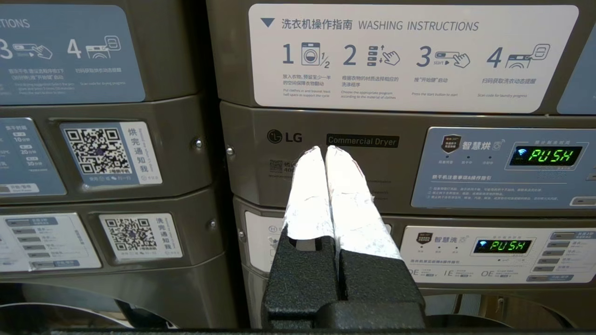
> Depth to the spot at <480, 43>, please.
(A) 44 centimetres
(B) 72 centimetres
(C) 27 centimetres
C
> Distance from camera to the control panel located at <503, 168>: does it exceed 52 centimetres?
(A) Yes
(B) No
B
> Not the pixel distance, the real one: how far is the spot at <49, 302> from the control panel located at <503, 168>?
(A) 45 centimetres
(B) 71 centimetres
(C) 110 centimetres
B
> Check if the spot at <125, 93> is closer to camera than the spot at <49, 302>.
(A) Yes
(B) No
A
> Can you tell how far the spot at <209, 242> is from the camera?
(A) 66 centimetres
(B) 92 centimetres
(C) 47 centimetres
C
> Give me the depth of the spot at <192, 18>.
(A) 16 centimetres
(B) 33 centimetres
B
